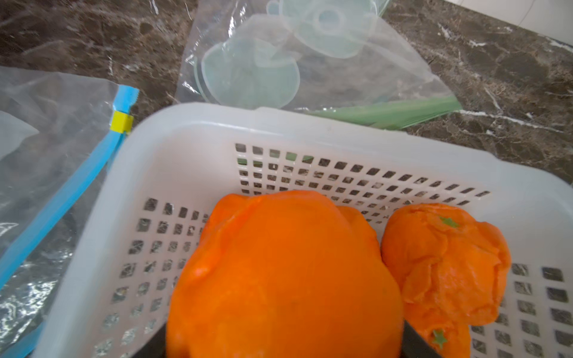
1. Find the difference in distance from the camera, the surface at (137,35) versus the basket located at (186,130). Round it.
13cm.
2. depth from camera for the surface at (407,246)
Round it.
12cm.
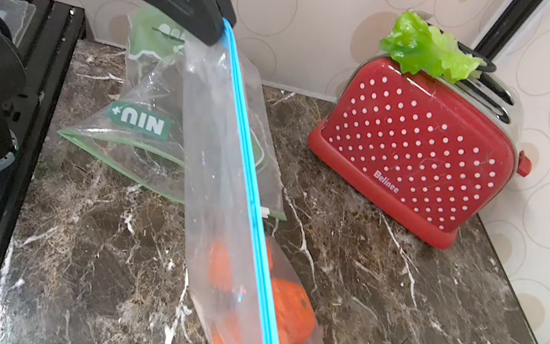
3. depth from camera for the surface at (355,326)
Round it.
43cm.
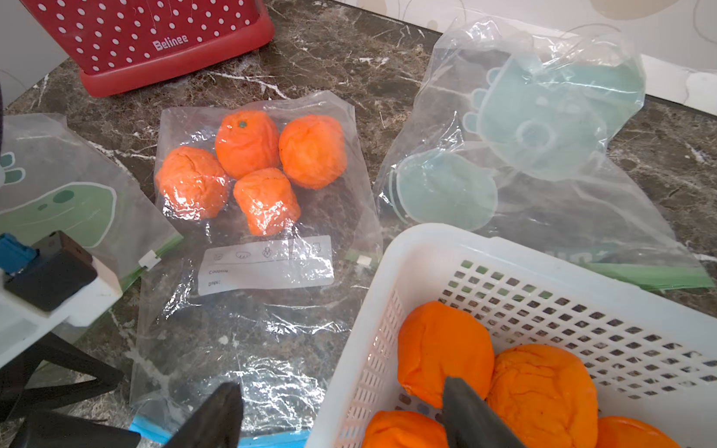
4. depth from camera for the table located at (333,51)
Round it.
45cm.
